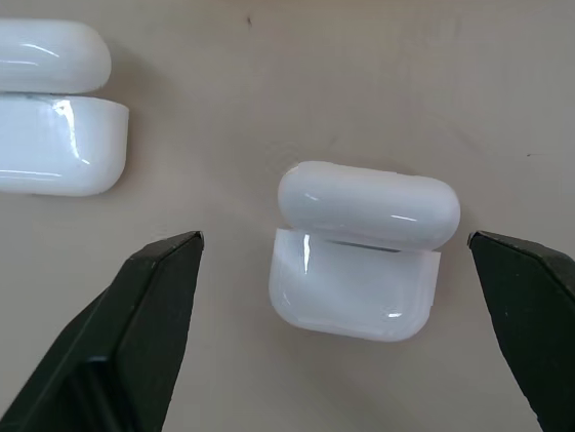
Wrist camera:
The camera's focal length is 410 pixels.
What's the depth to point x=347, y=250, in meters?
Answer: 0.117 meters
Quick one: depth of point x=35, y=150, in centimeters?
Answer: 11.7 centimeters
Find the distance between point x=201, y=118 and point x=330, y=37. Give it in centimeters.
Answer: 4.9 centimeters
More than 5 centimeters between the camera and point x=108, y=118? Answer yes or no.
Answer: Yes
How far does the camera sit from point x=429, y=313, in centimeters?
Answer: 11.8 centimeters
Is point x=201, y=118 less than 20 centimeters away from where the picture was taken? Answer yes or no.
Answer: Yes
